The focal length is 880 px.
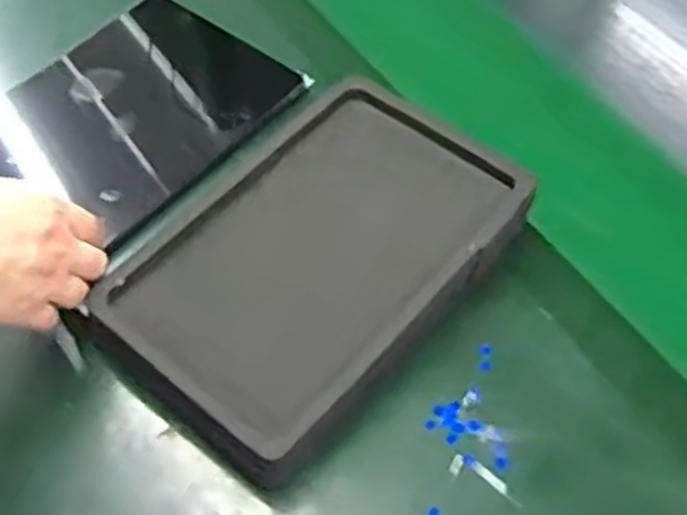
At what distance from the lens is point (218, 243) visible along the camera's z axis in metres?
0.533

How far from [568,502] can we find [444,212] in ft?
0.596

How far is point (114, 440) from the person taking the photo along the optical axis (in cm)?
50.6

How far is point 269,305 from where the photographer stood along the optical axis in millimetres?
510

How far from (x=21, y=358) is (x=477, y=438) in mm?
279

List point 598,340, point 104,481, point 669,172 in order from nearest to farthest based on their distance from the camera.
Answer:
1. point 104,481
2. point 598,340
3. point 669,172

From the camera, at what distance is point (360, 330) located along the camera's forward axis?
1.625 feet

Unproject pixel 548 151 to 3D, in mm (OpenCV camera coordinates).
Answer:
(153, -79, 671)

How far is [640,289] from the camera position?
63.9 centimetres

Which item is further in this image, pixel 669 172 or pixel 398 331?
pixel 669 172

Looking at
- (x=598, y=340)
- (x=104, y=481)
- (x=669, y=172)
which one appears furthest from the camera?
(x=669, y=172)

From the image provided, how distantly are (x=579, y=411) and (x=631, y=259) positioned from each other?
0.173 m

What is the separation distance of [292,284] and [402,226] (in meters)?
0.078

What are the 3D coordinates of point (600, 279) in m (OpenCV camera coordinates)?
(0.185, 0.016, 0.647)

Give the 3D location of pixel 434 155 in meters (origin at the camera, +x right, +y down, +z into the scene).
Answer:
(0.058, -0.065, 0.571)

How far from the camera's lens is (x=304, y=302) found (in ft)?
1.670

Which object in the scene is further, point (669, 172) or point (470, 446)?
point (669, 172)

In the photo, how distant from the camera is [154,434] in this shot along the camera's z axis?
50.8 centimetres

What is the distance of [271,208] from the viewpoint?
55.1cm

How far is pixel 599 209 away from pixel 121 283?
0.352 metres

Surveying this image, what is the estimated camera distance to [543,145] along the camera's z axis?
67.3 centimetres

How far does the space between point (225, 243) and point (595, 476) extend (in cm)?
24.9

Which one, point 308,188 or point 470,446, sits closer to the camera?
point 470,446
